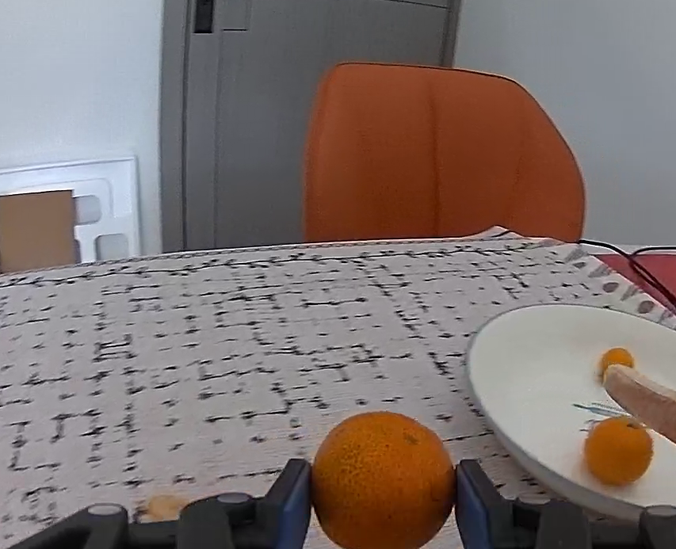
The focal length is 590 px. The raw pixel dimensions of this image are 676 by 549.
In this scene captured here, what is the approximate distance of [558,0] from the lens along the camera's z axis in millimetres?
1268

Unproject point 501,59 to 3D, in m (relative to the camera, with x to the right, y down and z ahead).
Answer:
(0.441, -0.608, 1.528)

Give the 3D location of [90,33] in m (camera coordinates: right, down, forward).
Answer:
(-0.680, -0.667, 1.420)

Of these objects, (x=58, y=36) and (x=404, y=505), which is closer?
(x=404, y=505)

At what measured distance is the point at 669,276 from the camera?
1.930 feet

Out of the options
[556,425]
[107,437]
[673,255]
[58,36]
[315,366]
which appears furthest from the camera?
[58,36]

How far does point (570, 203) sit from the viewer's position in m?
0.874

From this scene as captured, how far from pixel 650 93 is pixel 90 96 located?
1.392 metres

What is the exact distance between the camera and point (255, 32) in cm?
155.9

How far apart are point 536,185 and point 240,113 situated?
101.9 centimetres

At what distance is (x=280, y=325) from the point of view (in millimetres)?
413

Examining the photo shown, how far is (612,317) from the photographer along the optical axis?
0.391 meters

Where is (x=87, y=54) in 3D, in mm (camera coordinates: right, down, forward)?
(-692, -614, 1442)

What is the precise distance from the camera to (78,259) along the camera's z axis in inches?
63.02

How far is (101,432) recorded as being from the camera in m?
0.294

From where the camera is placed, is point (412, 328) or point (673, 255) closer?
point (412, 328)

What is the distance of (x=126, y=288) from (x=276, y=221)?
136.2cm

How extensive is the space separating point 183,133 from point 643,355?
4.845ft

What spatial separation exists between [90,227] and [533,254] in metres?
1.386

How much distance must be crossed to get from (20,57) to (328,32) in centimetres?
88.0

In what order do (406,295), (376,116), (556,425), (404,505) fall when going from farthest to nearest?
(376,116) → (406,295) → (556,425) → (404,505)

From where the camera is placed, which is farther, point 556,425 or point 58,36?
point 58,36

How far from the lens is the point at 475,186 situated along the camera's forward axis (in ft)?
2.924
